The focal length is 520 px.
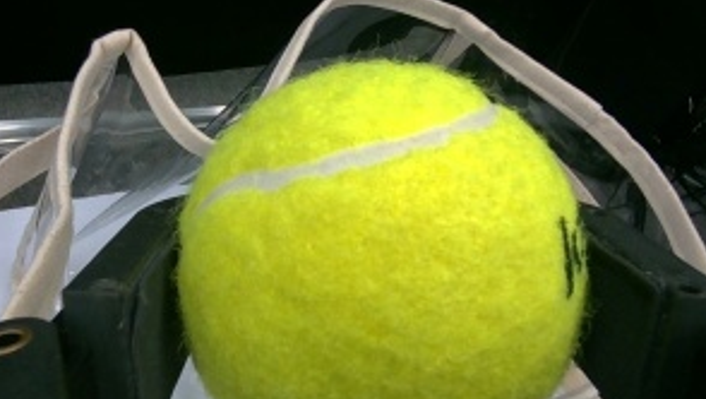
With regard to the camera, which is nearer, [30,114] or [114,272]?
[114,272]

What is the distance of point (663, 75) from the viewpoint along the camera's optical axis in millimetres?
1324

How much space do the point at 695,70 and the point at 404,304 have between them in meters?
1.523

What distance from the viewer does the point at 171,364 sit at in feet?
0.263

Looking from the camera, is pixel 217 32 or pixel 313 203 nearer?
pixel 313 203

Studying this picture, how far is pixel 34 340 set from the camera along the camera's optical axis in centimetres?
6.2

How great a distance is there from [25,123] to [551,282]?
1.409m

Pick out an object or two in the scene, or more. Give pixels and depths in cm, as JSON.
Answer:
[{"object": "handles", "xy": [58, 210], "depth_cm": 13.5}]

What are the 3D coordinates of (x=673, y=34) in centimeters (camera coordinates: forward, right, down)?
(124.4, 74.1, -38.2)

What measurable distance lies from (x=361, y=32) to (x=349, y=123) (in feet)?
0.635

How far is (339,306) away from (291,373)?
1.2cm

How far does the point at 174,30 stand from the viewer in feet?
3.854

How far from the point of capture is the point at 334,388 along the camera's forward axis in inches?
2.66

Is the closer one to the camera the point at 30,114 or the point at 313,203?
the point at 313,203

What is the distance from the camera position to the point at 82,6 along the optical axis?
3.517ft

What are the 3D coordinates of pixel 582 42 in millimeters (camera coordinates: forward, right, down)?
(1282, 549, -379)

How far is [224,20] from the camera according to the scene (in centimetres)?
119.1

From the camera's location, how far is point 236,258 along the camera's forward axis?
7.0 cm
